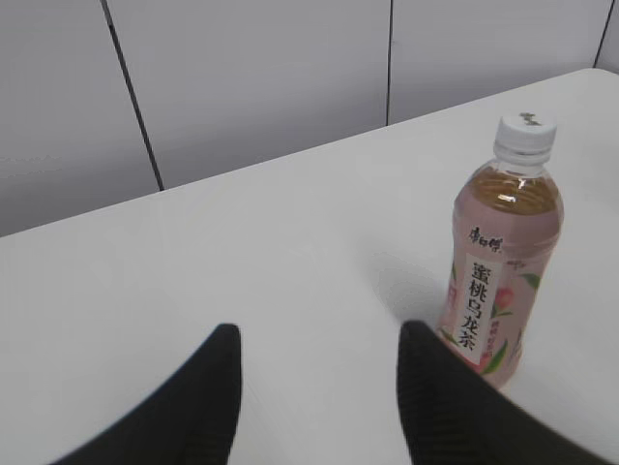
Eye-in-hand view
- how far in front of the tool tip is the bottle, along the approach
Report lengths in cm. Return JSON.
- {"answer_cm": 16.7}
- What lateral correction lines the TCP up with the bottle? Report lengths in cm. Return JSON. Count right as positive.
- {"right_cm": 11.5}
